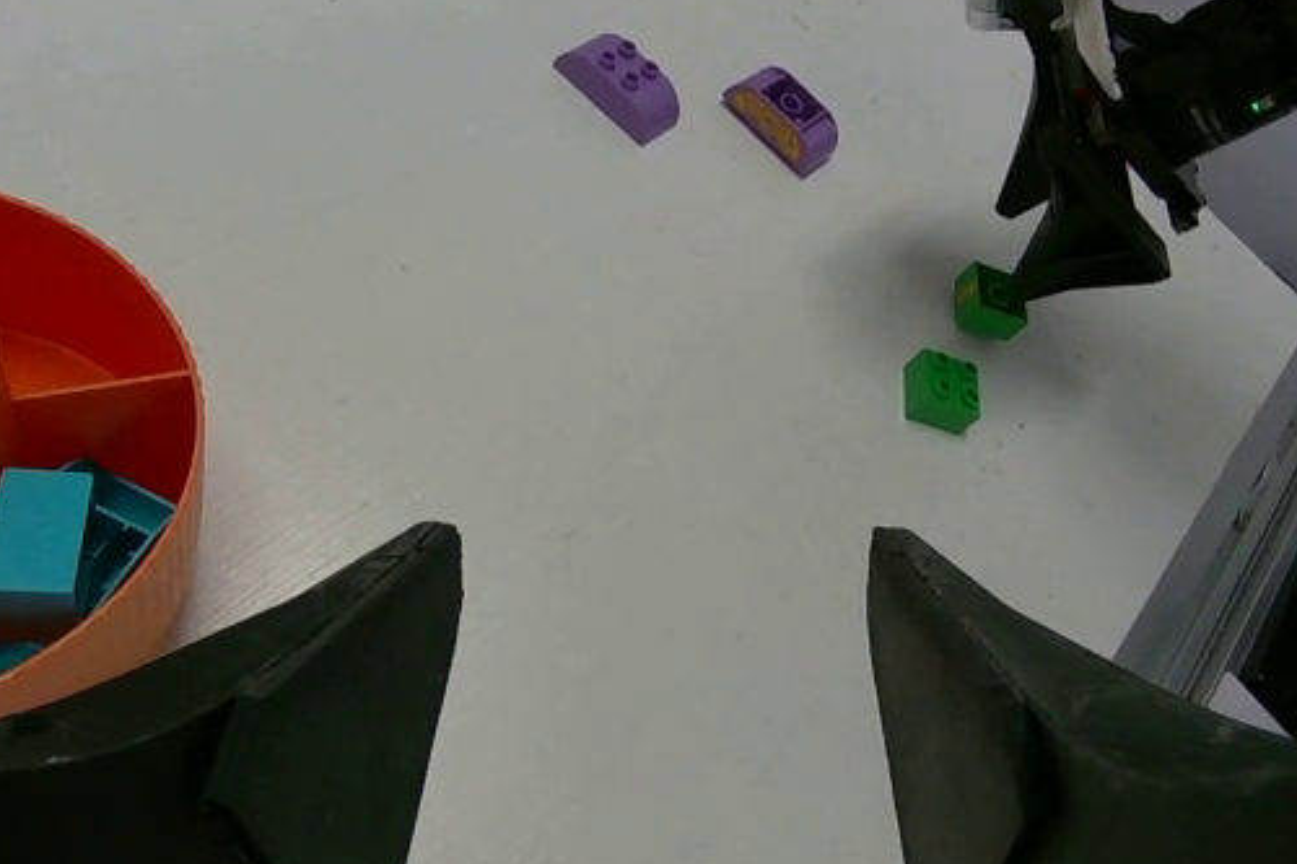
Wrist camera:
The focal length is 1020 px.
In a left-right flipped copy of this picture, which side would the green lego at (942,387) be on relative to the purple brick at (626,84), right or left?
Left

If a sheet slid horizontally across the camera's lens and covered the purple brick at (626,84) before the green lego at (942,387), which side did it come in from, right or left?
Left

